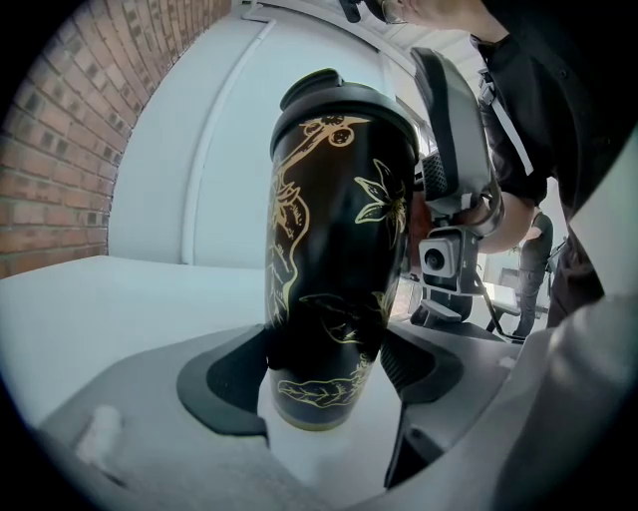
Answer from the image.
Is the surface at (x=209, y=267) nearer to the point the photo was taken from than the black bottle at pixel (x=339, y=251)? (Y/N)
N
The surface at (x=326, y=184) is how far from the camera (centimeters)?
6.8 centimeters
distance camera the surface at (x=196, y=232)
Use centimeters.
45.0 centimeters
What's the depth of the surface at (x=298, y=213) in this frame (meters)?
0.072 meters
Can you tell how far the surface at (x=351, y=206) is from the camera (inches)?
2.7 inches
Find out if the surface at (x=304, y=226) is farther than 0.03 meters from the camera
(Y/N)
Y
